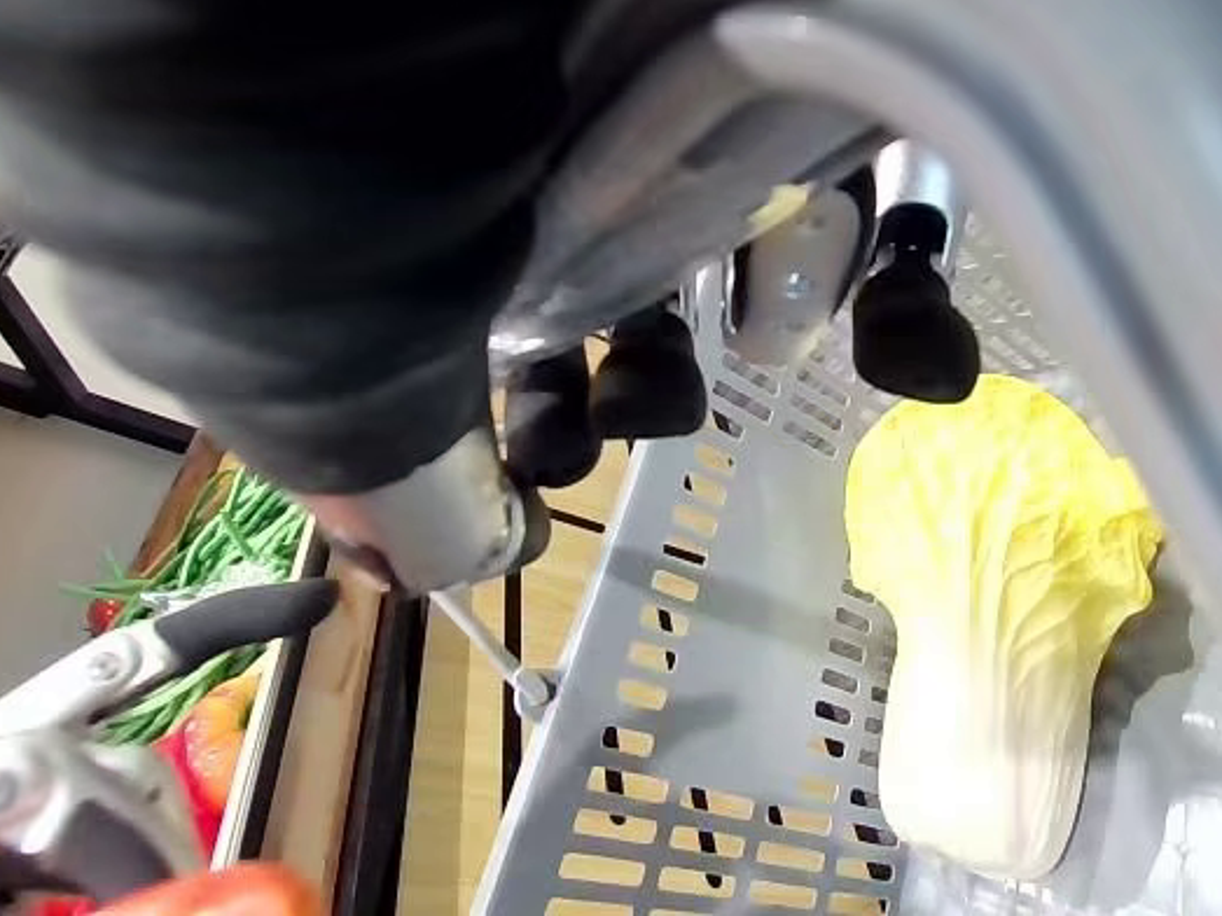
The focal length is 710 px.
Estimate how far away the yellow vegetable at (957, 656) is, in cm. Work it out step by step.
Real size ~ 16.7 cm
Edges: (897, 832), (1048, 393)
Size in the image = sqrt((1048 - 897)**2 + (832 - 393)**2) = 464 px
Distance = focal length * real size / size in the image = 710 * 16.7 / 464 = 25.6 cm
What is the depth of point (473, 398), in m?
0.078
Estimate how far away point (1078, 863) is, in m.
0.244
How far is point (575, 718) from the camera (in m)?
0.232
